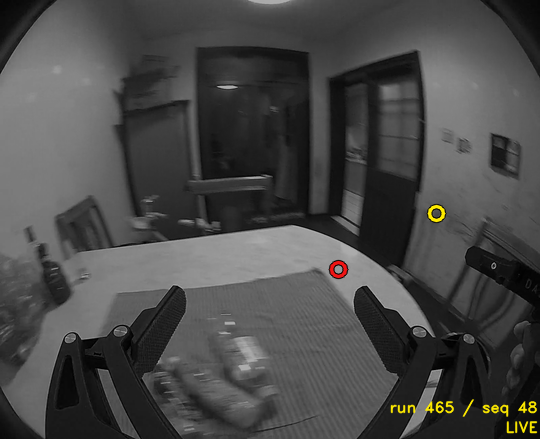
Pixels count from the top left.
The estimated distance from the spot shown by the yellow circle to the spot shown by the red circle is 4.5 feet.
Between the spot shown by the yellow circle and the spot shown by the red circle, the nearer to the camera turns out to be the spot shown by the red circle.
